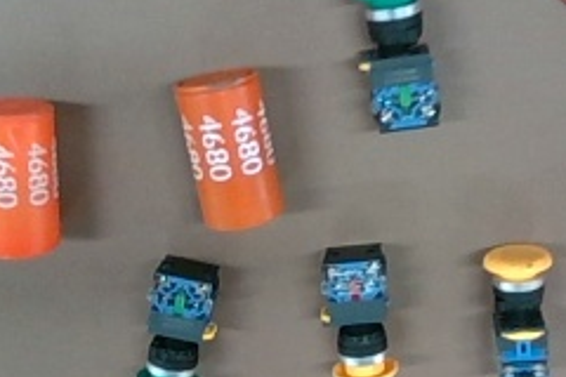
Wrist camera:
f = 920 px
Longest visible extent of the orange cylinder located at column 227, row 140?
A: 8.4 cm
B: 12.6 cm
A
Give me the range from the camera to the orange cylinder located at column 227, row 140.
A: 84.6 cm
B: 150.8 cm
C: 47.5 cm
C
Before I do anything, I need to know how wide the orange cylinder located at column 227, row 140 is.
A: 4.4 cm
B: 6.7 cm
C: 2.9 cm
A
